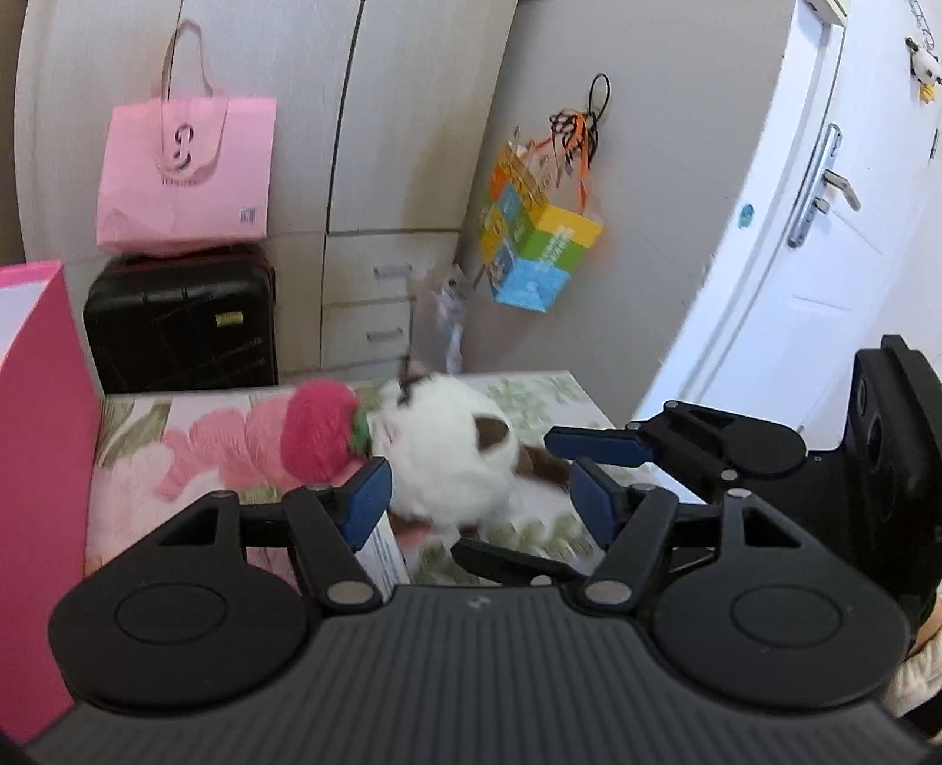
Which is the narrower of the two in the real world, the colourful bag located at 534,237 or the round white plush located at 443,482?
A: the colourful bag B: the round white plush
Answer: B
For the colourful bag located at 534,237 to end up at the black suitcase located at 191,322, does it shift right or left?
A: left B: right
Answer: A
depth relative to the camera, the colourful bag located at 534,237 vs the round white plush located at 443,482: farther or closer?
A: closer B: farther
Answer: B
